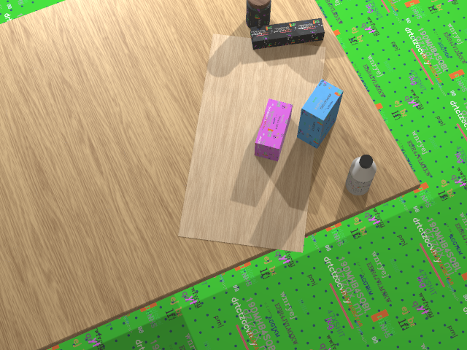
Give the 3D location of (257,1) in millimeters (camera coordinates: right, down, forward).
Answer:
(61, -438, 2073)

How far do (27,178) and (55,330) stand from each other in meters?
0.388

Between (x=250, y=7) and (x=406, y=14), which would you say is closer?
(x=250, y=7)

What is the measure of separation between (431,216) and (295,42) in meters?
0.977

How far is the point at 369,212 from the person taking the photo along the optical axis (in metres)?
2.832

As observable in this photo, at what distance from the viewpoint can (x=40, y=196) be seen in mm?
2004

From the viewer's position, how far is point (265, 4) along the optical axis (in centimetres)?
207.0

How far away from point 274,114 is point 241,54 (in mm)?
239

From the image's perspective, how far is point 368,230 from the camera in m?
2.807

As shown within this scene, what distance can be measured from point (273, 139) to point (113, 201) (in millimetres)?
416

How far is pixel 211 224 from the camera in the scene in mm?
1974

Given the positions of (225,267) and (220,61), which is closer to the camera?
(225,267)

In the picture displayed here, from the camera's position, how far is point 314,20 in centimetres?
214.4

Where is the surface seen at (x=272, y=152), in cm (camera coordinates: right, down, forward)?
(9.4, -5.4, 199.6)

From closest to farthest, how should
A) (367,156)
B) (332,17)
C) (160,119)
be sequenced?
(367,156), (160,119), (332,17)

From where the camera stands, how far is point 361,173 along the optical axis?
1.899 m

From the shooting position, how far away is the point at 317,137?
1994mm
